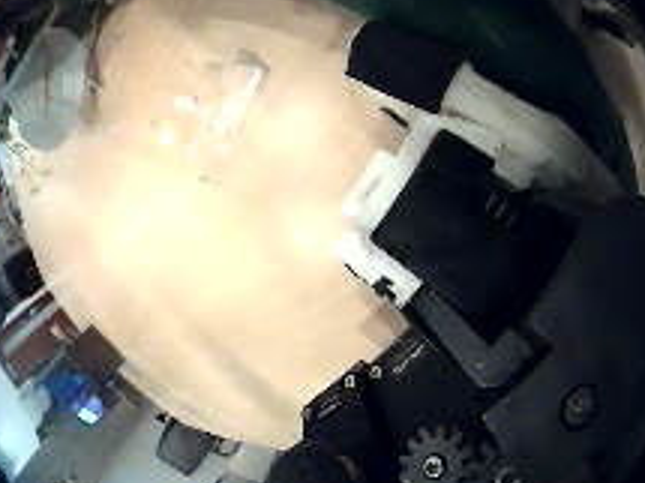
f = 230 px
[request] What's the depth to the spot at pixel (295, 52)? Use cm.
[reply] Approx. 5.7cm.
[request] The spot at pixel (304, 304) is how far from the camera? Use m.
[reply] Approx. 0.107m.
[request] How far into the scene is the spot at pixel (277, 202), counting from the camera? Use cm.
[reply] Approx. 8.4cm.
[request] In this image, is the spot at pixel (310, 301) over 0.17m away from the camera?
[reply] No.
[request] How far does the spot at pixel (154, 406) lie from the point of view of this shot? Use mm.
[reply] Approx. 1736mm.
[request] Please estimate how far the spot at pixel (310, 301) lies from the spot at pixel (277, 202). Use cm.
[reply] Approx. 5.0cm.
